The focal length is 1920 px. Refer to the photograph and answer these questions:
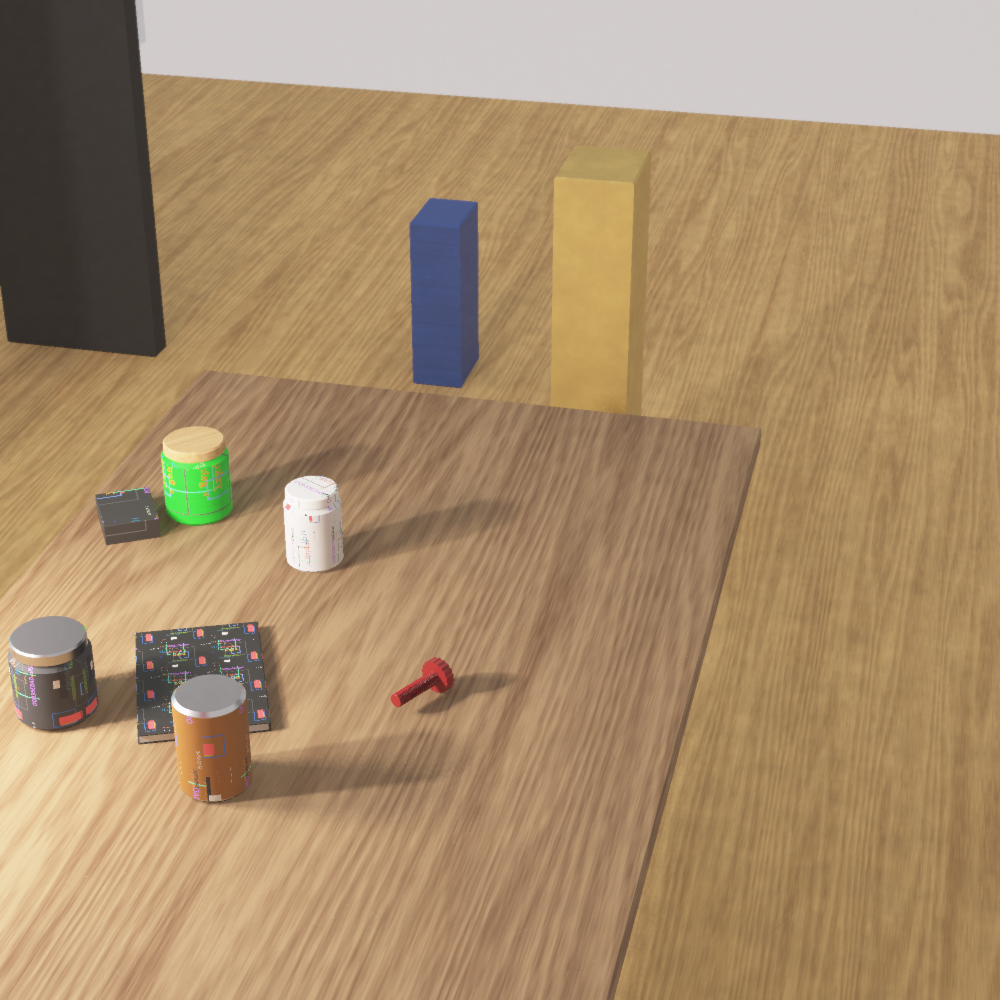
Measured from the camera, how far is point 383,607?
2.255 metres

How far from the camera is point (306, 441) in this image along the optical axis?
2634mm

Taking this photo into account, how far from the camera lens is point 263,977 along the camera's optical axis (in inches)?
67.25

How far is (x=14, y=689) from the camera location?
2027mm

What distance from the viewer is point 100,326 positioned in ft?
15.340

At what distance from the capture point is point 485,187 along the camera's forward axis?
18.930ft

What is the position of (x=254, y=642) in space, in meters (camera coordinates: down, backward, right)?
(0.161, -2.168, -0.277)

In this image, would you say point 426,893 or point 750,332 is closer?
point 426,893

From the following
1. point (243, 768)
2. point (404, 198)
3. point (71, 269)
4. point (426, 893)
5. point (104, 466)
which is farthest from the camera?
point (404, 198)

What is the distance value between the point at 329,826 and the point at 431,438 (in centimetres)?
85.3

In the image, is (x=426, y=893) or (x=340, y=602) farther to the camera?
(x=340, y=602)

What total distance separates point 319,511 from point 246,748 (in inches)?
16.95

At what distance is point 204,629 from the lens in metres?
2.192

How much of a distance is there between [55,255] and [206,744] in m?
2.949

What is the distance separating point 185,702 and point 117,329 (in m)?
2.911

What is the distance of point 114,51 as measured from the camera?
432.6 cm

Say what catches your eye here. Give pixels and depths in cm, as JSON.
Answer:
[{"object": "jar", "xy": [313, 524], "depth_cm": 228.5}, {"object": "book", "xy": [191, 659], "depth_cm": 213.8}]

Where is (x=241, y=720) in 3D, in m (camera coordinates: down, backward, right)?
(0.218, -1.902, -0.256)
